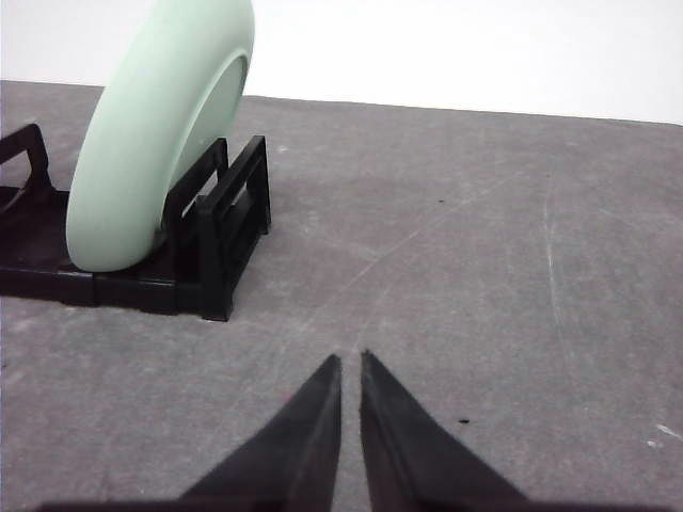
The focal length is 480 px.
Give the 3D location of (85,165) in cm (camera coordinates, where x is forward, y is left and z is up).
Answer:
(21.1, 11.5, 3.9)

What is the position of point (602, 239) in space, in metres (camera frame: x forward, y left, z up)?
(0.400, -0.208, 0.013)

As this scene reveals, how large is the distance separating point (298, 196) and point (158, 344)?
0.202m

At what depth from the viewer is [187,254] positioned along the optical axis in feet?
0.978

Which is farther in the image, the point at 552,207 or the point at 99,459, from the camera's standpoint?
the point at 552,207

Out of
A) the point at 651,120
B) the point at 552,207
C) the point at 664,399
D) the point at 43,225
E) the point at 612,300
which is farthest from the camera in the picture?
the point at 651,120

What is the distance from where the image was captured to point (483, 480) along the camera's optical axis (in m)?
0.071

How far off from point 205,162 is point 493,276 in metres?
0.215

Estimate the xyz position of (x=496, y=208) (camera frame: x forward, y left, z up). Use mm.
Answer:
(437, -132, 42)

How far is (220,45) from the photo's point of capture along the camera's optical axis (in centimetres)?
24.4

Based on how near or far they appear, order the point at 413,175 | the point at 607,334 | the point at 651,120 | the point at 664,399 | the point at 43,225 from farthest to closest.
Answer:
the point at 651,120 > the point at 413,175 > the point at 43,225 > the point at 607,334 > the point at 664,399

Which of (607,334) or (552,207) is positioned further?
(552,207)

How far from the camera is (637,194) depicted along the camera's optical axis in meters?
0.473

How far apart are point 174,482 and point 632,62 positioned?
0.701m

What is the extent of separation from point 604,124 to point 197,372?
623 millimetres

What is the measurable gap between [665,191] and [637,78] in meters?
0.240

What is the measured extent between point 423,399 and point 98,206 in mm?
186

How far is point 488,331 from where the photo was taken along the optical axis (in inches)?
11.87

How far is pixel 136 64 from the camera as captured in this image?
0.672ft

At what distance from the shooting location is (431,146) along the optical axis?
55.7 centimetres

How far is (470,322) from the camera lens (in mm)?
308

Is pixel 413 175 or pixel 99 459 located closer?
pixel 99 459

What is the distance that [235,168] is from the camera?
1.002ft
